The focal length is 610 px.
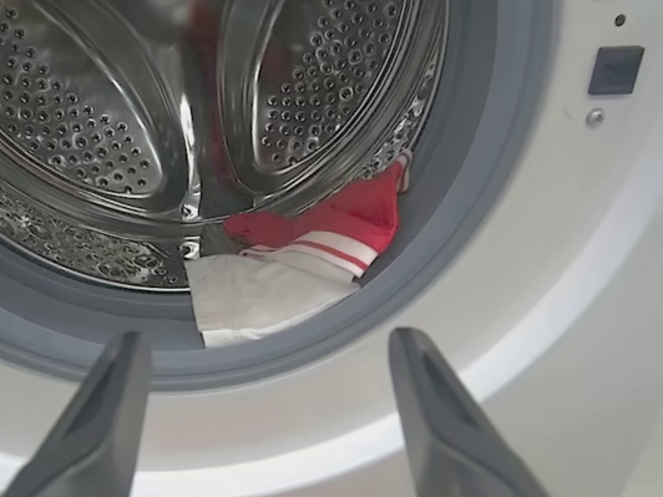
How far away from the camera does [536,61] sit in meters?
0.25

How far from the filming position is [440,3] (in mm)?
252

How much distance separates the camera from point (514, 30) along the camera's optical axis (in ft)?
0.79

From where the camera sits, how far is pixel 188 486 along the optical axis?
0.33 metres

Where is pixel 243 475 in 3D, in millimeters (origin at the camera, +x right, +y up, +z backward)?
(-50, -131, -340)

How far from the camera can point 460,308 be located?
0.31 meters

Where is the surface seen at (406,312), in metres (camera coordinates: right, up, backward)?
(0.037, -0.033, -0.311)

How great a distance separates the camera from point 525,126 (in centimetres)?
26.6

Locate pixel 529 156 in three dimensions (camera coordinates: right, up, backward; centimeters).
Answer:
(8.3, 3.9, -27.4)

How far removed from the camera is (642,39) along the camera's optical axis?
255 mm

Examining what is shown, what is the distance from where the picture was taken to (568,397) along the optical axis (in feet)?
1.17

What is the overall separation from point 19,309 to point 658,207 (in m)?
0.29

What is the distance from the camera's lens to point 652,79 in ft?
0.86
